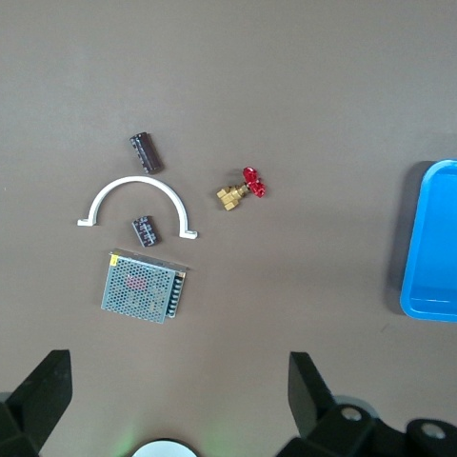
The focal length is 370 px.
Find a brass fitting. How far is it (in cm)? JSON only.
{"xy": [230, 195], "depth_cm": 59.3}
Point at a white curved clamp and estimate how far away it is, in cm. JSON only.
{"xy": [84, 223], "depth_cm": 61.2}
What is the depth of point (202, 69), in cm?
58.0
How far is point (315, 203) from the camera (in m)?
0.614
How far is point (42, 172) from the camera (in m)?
0.622
